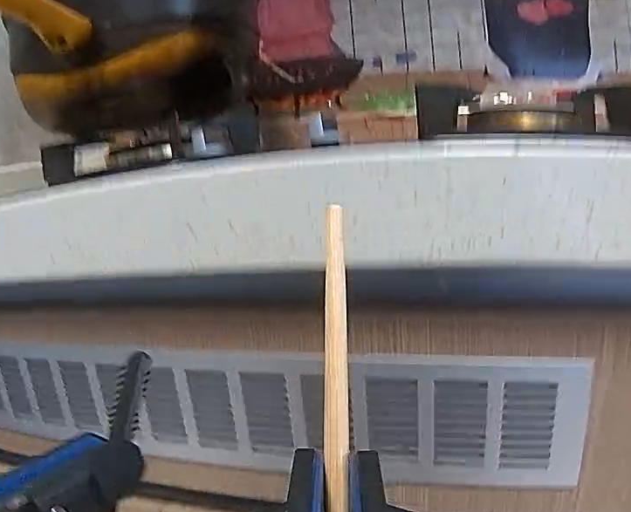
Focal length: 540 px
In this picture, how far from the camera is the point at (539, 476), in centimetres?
The point at (539, 476) sits about 26.7 centimetres away.

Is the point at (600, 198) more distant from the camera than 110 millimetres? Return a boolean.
True

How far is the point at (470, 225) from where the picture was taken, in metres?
The point at (470, 225) sits about 0.229 metres away.

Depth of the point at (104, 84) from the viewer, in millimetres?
Estimated at 495 millimetres.

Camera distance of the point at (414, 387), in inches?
The point at (414, 387) sits about 11.0 inches away.

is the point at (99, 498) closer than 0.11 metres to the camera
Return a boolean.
False

